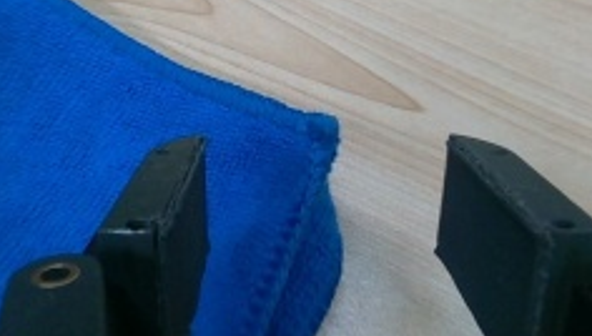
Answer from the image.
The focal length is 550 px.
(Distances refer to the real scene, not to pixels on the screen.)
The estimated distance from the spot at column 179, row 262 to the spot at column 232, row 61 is 10 centimeters.
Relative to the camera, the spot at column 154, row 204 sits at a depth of 8 centimeters.
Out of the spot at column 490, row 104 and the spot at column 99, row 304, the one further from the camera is the spot at column 490, row 104.
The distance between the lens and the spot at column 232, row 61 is 16 centimeters.
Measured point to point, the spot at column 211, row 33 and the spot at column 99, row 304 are 12 centimeters apart.
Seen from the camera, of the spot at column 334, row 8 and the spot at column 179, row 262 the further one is the spot at column 334, row 8.
